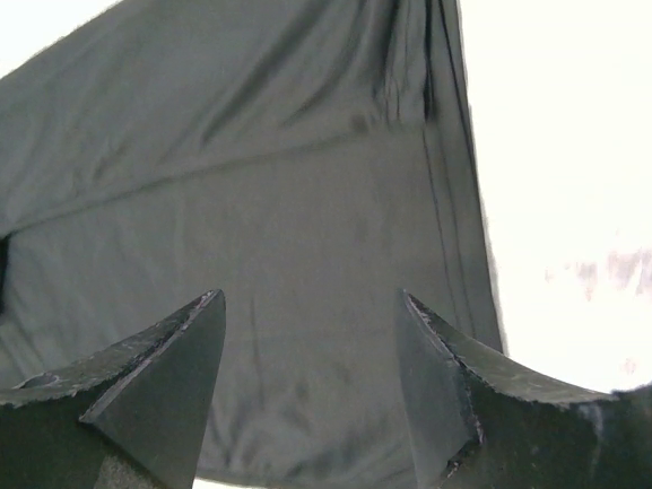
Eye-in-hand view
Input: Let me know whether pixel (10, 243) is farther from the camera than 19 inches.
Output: No
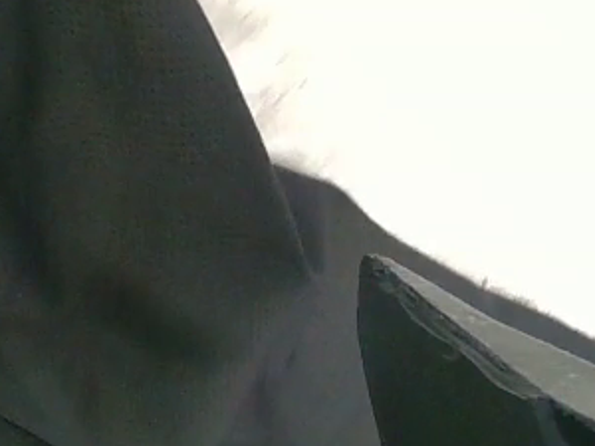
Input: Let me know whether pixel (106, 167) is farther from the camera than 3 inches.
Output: Yes
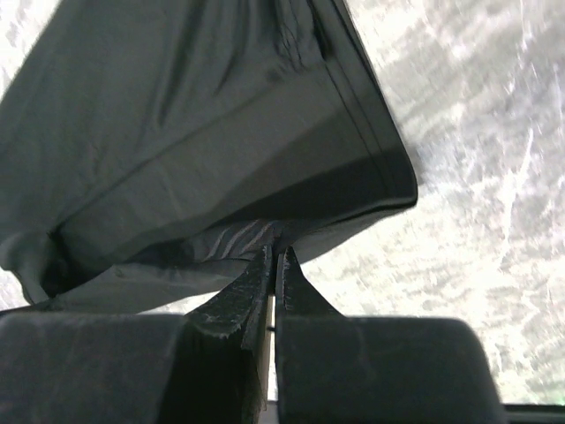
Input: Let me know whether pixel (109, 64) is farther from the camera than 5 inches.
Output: Yes
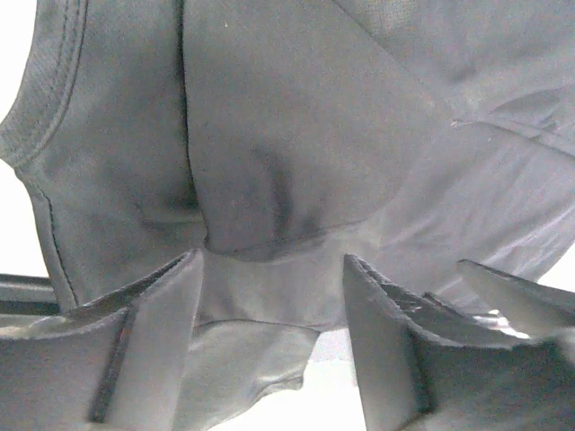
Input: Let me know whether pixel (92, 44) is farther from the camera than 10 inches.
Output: No
